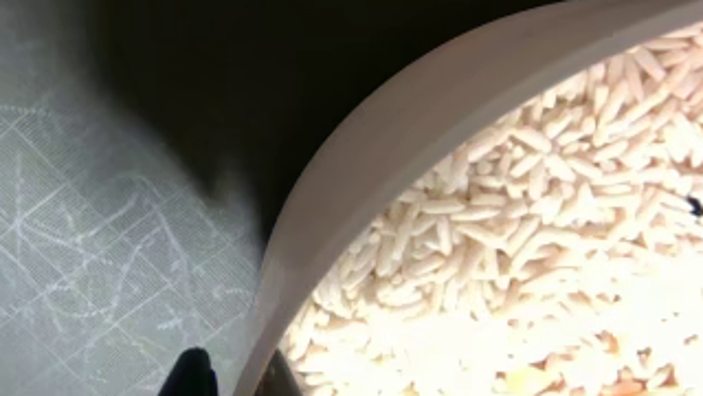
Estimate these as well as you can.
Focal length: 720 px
Q: Looking at this photo, what's the depth of pixel (552, 128)?
1. 58 mm 2. 233 mm 3. 116 mm 4. 466 mm
A: 3
Q: How far is pixel (198, 58) from where the picture was taken?
1. 66 mm 2. 102 mm
A: 2
Q: Determine whether pixel (260, 51) is located at a distance greater than 200 mm from the camera.
1. No 2. Yes
A: 1
Q: Between pixel (260, 51) and pixel (291, 185), what's the distance?
1. 2 mm 2. 10 mm 3. 22 mm 4. 5 mm
A: 3
Q: Measure the straight-line distance from pixel (552, 128) to pixel (71, 199).
1. 182 mm 2. 76 mm 3. 117 mm 4. 282 mm
A: 2
Q: From the camera's point of view, is pixel (280, 128) more than 200 mm away?
1. No 2. Yes
A: 1
Q: Say the depth of pixel (71, 199).
1. 53 mm 2. 107 mm
A: 2
